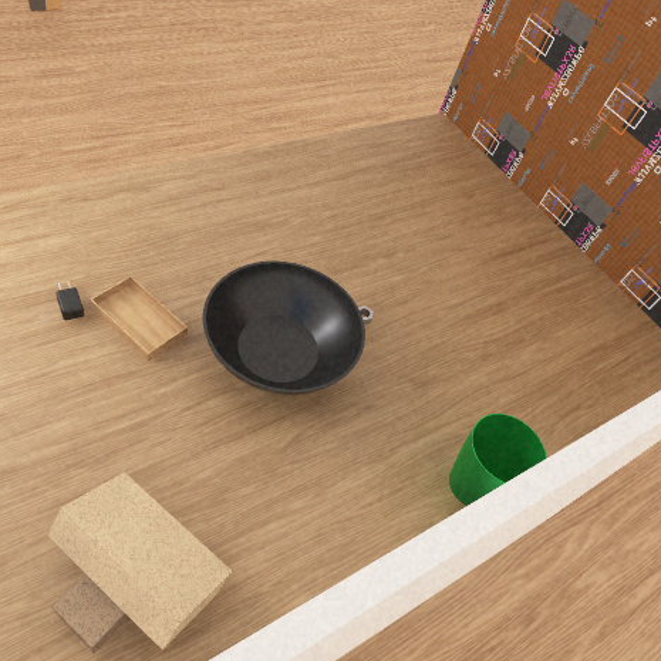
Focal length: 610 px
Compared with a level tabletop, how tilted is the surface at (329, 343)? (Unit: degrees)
42
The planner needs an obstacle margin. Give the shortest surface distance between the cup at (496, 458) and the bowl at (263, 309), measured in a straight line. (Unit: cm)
16.9
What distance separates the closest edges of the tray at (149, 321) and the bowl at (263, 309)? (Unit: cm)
3.9
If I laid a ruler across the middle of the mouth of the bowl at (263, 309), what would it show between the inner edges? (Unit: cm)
21.6
